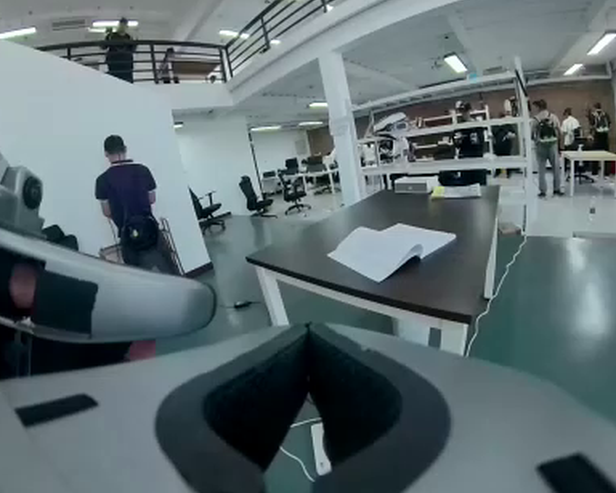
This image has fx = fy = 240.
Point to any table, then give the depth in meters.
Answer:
column 461, row 268, 0.6 m
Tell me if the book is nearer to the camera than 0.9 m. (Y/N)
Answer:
Y
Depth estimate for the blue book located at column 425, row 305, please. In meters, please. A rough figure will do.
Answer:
I can't see the blue book here.
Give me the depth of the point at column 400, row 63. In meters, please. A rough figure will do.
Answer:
approximately 3.9 m
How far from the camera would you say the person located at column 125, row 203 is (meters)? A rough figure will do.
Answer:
approximately 1.5 m
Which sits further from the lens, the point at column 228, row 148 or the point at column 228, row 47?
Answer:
the point at column 228, row 148
